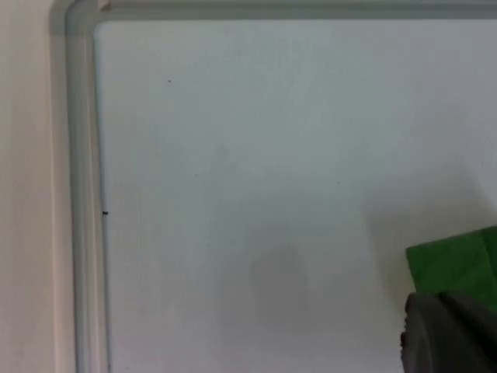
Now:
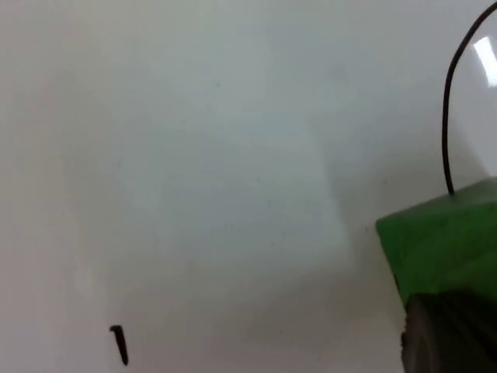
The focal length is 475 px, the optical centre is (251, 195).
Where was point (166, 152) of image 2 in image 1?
[439, 198]
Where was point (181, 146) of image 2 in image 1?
[449, 195]
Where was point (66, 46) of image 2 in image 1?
[381, 127]
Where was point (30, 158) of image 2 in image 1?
[361, 193]
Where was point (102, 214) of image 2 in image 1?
[401, 233]
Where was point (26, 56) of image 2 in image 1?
[360, 132]
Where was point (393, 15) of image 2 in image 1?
out of view
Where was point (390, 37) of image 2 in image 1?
out of view
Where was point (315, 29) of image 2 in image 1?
out of view
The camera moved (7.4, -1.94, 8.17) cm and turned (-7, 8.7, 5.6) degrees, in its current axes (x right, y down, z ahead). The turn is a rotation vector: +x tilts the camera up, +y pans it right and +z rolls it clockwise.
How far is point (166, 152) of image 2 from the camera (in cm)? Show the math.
Match in image 1: (439, 198)
Lens distortion: small
With the camera's turn undone = (439, 198) rotated by (7, -8.7, -5.6) degrees = (358, 127)
Shift in x = 358 - 166 = 192 px
Pixels from centre = 358 - 251 = 107 px
Depth = (focal length * move right - pixels from centre * move ahead) / shift = (475 * 7.4 - 107 * 8.17) / 192 = (3515 - 874.19) / 192 = 2640.81 / 192 = 13.8 cm
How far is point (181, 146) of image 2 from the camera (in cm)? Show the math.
Match in image 1: (449, 195)
Lens distortion: small
With the camera's turn undone = (449, 195) rotated by (7, -8.7, -5.6) degrees = (367, 123)
Shift in x = 367 - 181 = 186 px
Pixels from centre = 367 - 251 = 116 px
Depth = (focal length * move right - pixels from centre * move ahead) / shift = (475 * 7.4 - 116 * 8.17) / 186 = (3515 - 947.72) / 186 = 2567.28 / 186 = 13.8 cm
